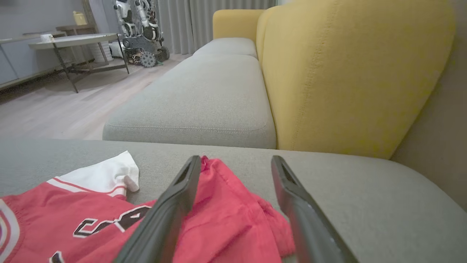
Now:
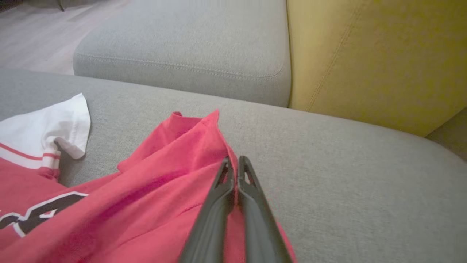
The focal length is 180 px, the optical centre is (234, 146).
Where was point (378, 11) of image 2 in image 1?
[320, 82]
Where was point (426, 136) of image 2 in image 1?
[389, 158]
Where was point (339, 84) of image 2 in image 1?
[309, 128]
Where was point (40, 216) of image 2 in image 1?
[130, 217]
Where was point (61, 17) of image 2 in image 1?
[75, 98]
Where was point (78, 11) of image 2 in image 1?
[91, 92]
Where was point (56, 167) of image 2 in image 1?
[125, 195]
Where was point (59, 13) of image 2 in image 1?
[74, 94]
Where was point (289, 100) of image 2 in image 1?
[276, 144]
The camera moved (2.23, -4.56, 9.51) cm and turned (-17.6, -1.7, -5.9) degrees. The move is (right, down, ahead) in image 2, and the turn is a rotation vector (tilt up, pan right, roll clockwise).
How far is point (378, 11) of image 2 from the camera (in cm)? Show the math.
In image 1: (320, 82)
Lens distortion: too large to triangulate
Depth ≈ 23.1 cm
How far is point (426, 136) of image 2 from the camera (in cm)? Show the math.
In image 1: (389, 158)
Lens distortion: too large to triangulate
Depth ≈ 37.5 cm
